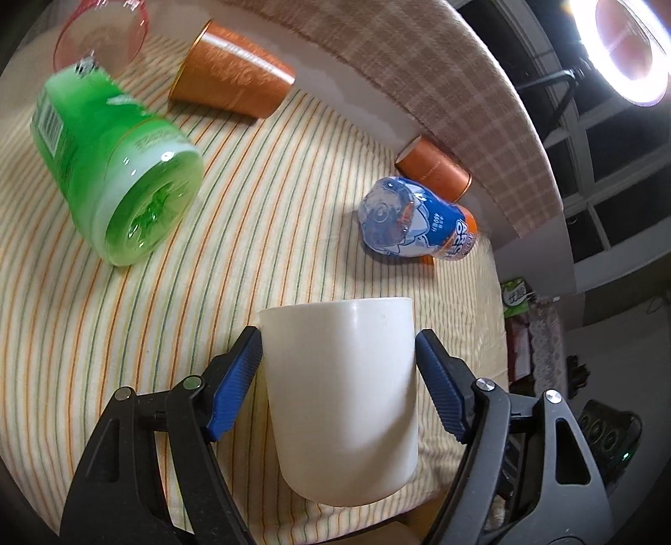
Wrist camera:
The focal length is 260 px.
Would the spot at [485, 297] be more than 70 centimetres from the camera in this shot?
No
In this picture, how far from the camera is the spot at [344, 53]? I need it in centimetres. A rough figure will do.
Roughly 20 centimetres
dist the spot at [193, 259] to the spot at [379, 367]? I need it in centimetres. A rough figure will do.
Roughly 11 centimetres
